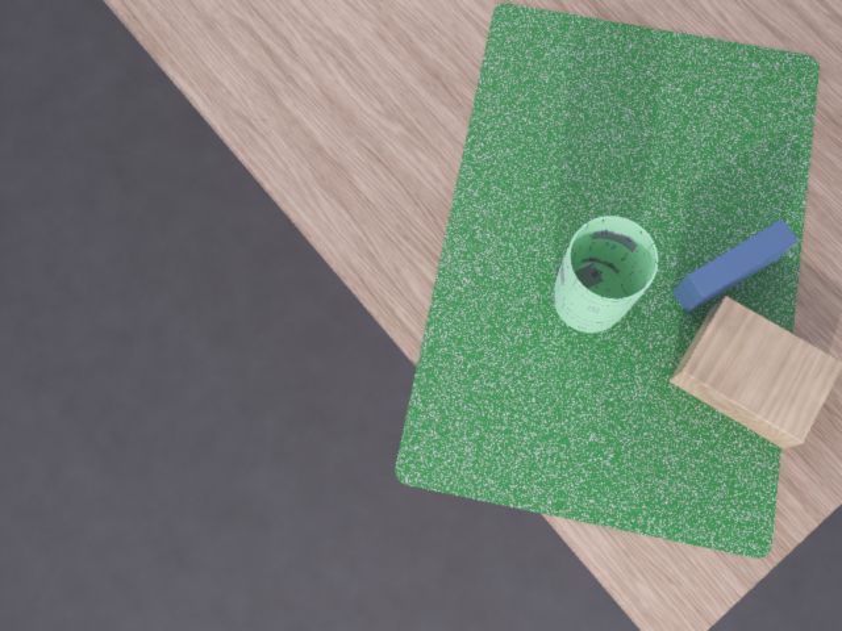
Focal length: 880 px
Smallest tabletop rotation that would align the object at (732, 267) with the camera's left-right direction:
31 deg
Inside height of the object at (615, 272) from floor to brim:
4.2 inches
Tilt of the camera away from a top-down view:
16 deg
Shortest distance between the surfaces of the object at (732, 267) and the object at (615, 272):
1.6 inches
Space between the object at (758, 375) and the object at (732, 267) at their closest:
0.3 inches
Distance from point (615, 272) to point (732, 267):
4.2 inches
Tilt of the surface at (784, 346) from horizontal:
0 deg
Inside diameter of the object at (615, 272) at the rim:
2.8 inches
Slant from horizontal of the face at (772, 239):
0 deg
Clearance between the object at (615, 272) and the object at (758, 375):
2.6 inches
